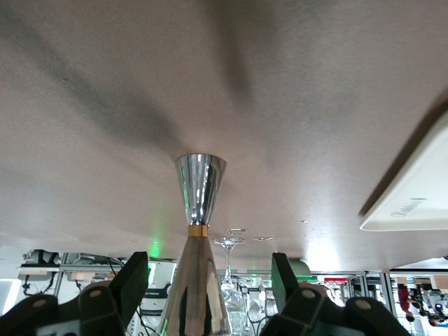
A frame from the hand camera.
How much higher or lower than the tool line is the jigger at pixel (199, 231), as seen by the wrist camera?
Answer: 1.8 cm up.
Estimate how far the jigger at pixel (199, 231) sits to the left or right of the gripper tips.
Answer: 0.8 cm to the left.
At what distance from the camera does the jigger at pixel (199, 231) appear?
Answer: Roughly 18.9 cm.
